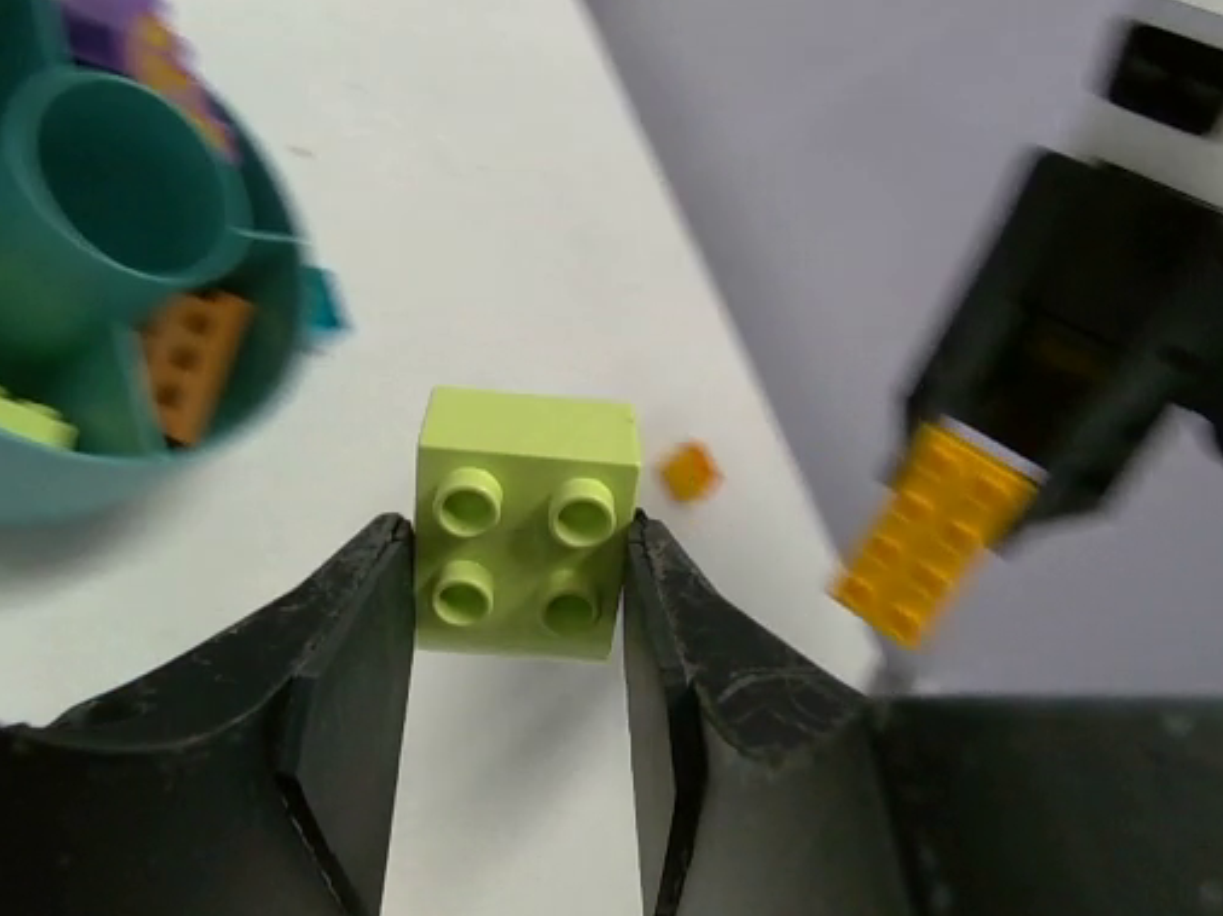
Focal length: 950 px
Rebuilding this photo as paper cutout layers, should the lime green lego at pixel (528, 477) be placed behind the orange lego at pixel (963, 494)?
Options: yes | no
no

Reading the objects left to right like words in a sentence, does the small orange brick at pixel (687, 472) come before or after the orange lego at pixel (963, 494)?
Options: before | after
before

Which way should I push the orange lego at pixel (963, 494) to get it closer to the small orange brick at pixel (687, 472): left or right, from the camera's view?
Options: left | right
left

